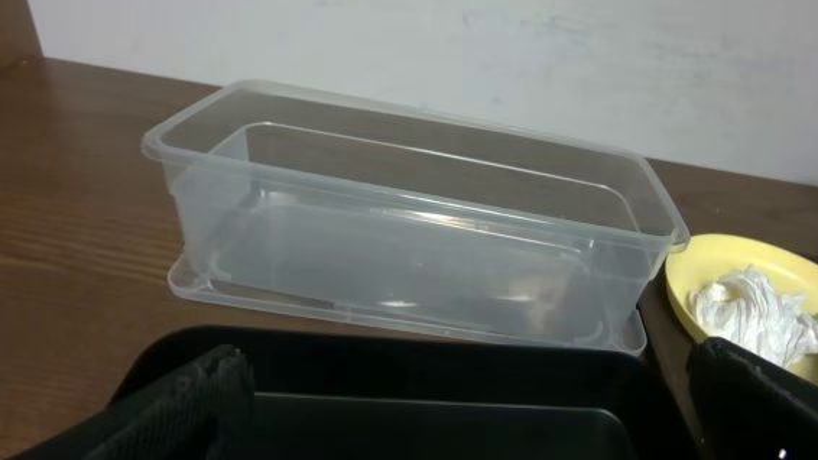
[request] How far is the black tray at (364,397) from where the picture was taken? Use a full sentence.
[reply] From the lens, the black tray is about 0.26 metres away.
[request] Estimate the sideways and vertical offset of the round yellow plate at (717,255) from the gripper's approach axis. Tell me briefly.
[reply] The gripper should go 0.23 metres right and 0.16 metres down.
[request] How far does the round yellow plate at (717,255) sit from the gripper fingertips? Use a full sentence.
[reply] The round yellow plate sits 0.40 metres from the gripper's fingertips.
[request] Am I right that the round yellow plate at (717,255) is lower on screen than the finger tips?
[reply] No.
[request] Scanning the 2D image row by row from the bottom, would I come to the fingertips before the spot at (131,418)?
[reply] No.
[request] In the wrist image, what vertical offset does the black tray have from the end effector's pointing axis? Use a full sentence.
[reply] In the end effector's frame, the black tray's up/down displacement from the approach line is 0.14 metres down.
